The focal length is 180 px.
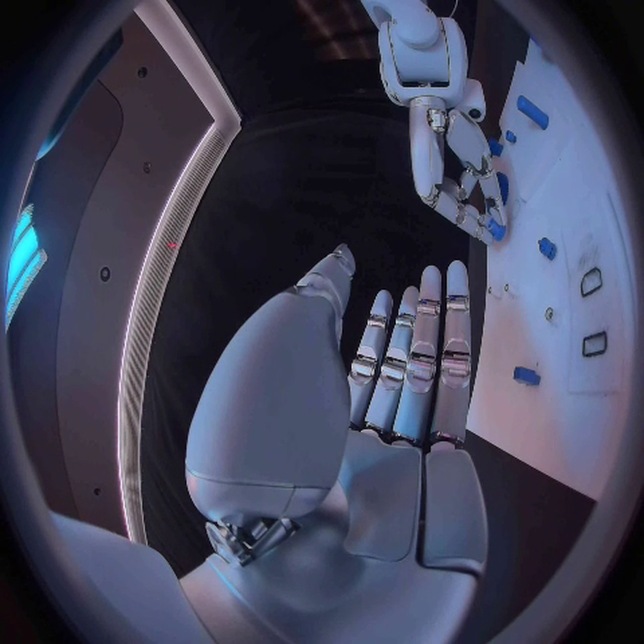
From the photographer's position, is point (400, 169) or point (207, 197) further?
point (207, 197)

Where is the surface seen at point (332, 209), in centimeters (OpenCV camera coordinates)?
(3.2, -40.1, 75.0)

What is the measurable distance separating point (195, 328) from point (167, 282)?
1.778 feet

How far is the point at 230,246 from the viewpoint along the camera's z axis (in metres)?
0.915

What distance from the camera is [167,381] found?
0.923 meters

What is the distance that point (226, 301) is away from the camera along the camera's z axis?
85.3cm

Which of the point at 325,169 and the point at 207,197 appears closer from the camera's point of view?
the point at 325,169

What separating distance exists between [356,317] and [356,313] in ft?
0.039

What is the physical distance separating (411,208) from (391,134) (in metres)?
0.452

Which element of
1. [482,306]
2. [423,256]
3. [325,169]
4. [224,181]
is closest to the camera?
[482,306]

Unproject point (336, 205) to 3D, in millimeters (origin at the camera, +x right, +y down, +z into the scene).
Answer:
(50, -416, 748)

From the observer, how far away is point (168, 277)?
1.060 metres

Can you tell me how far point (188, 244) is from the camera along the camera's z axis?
1.075 m

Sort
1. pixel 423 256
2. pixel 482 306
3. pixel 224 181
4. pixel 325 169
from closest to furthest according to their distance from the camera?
pixel 482 306, pixel 423 256, pixel 325 169, pixel 224 181

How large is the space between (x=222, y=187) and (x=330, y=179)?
0.875 meters

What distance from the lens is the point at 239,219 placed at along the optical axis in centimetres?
93.3

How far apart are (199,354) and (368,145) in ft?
4.238

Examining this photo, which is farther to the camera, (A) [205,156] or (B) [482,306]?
(A) [205,156]

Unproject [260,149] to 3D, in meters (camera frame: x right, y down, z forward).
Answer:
(-0.457, -0.990, 1.029)

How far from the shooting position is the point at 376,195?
700 mm

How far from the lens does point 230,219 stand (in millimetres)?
963

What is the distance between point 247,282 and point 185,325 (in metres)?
0.533

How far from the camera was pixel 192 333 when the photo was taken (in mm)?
906
